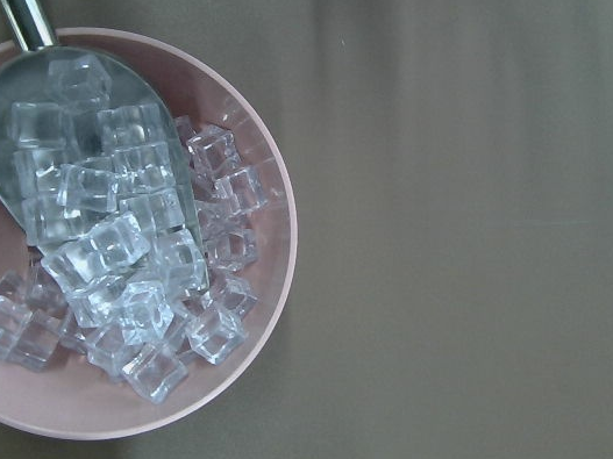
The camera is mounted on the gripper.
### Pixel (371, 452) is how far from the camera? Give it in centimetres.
around 38 centimetres

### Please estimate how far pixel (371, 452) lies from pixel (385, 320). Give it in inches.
around 4 inches

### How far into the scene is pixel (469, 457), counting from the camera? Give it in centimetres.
around 40 centimetres

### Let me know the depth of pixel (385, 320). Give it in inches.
around 15 inches

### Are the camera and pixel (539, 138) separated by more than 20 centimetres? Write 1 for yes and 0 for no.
1

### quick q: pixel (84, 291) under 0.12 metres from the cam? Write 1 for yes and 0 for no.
0

